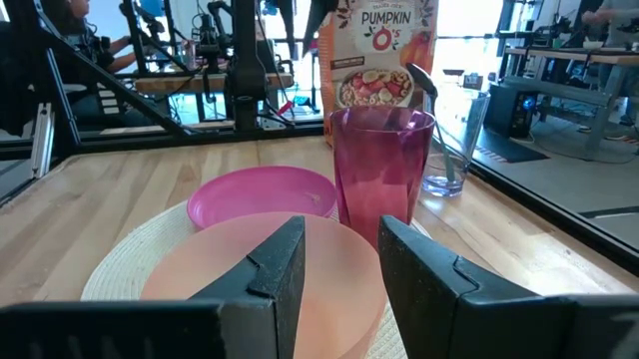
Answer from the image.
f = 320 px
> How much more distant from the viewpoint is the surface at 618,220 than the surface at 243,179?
141.0cm.
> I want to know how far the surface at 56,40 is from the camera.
58.2cm.
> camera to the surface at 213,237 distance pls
28.3cm.
